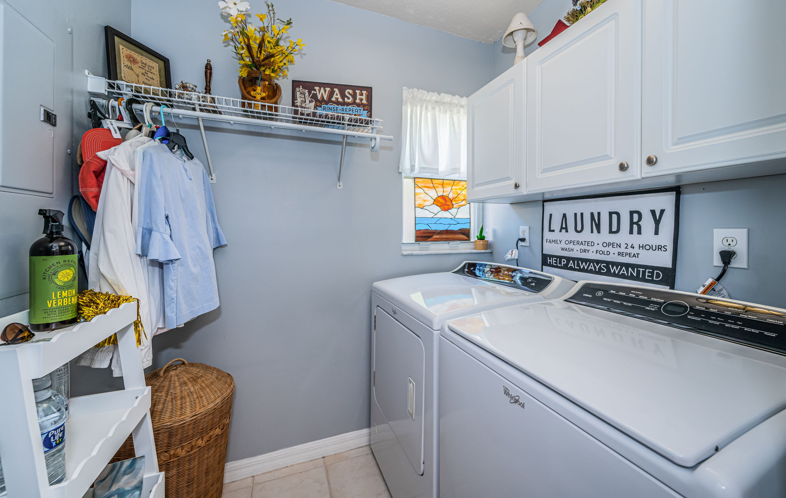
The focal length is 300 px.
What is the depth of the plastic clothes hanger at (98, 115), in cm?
116.7
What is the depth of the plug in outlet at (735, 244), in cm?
105.5
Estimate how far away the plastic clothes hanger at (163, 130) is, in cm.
129.9
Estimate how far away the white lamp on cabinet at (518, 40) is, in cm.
155.1
